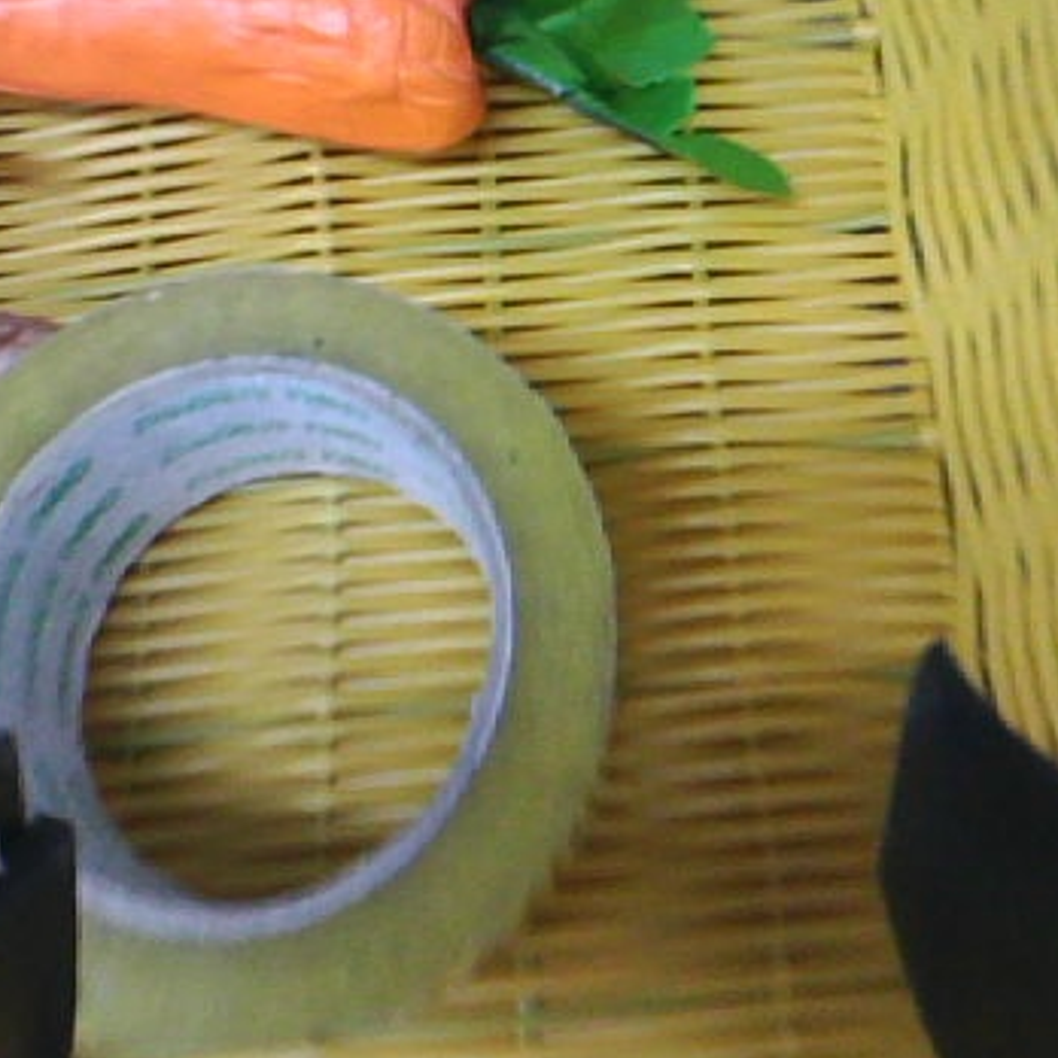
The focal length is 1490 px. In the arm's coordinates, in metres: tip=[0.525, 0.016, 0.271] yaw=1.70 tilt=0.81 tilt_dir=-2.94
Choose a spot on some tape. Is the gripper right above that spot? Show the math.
Tape: pixel (208, 384)
Spot straight below the gripper: (543, 988)
Offset right in the image ≈ -0.047 m
Offset up in the image ≈ 0.086 m
Image right, in the arm's axes = (cos(yaw), sin(yaw)) = (cos(1.70), sin(1.70)) = (-0.129, 0.992)
Image up, in the arm's axes = (-sin(yaw), cos(yaw)) = (-0.992, -0.129)
Move = offset right × image right + offset up × image up = -0.047 × (-0.129, 0.992) + 0.086 × (-0.992, -0.129) = (-0.079, -0.058) m
Target = tip + move = (0.525, 0.016) + (-0.079, -0.058) = (0.446, -0.042) m
Length of the move = √((-0.079)² + (-0.058)²) = 0.098 m
Lined up (within 0.02 m)? 0.098 ≥ 0.02, so no
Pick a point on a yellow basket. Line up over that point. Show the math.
Yellow basket: pixel (998, 393)
Spot straight below the gripper: (543, 988)
Offset right in the image ≈ 0.081 m
Offset up in the image ≈ 0.090 m
Image right, in the arm's axes = (cos(yaw), sin(yaw)) = (cos(1.70), sin(1.70)) = (-0.129, 0.992)
Image up, in the arm's axes = (-sin(yaw), cos(yaw)) = (-0.992, -0.129)
Move = offset right × image right + offset up × image up = 0.081 × (-0.129, 0.992) + 0.090 × (-0.992, -0.129) = (-0.100, 0.069) m
Target = tip + move = (0.525, 0.016) + (-0.100, 0.069) = (0.425, 0.085) m
Length of the move = √((-0.100)² + 0.069²) = 0.121 m
Lined up already (within 0.02 m)? 0.121 ≥ 0.02, so no
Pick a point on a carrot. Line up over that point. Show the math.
Carrot: pixel (302, 28)
Spot straight below the gripper: (543, 988)
Offset right in the image ≈ -0.033 m
Offset up in the image ≈ 0.154 m
Image right, in the arm's axes = (cos(yaw), sin(yaw)) = (cos(1.70), sin(1.70)) = (-0.129, 0.992)
Image up, in the arm's axes = (-sin(yaw), cos(yaw)) = (-0.992, -0.129)
Move = offset right × image right + offset up × image up = -0.033 × (-0.129, 0.992) + 0.154 × (-0.992, -0.129) = (-0.149, -0.053) m
Target = tip + move = (0.525, 0.016) + (-0.149, -0.053) = (0.376, -0.037) m
Length of the move = √((-0.149)² + (-0.053)²) = 0.158 m
Lined up already (within 0.02 m)? 0.158 ≥ 0.02, so no
